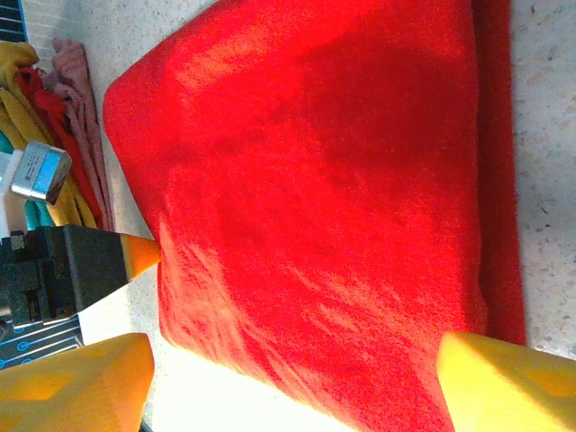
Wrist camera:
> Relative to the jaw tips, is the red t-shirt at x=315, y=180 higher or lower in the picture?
The red t-shirt at x=315, y=180 is higher in the picture.
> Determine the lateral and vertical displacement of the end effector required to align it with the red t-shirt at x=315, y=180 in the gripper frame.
The sideways and vertical offset from the gripper's axis to the red t-shirt at x=315, y=180 is 0.009 m to the right and 0.022 m up.
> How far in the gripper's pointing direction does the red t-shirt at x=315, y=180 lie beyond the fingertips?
Along the tool axis, the red t-shirt at x=315, y=180 sits beyond the tool tip by 0.069 m.
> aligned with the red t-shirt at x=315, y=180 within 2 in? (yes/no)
Yes.
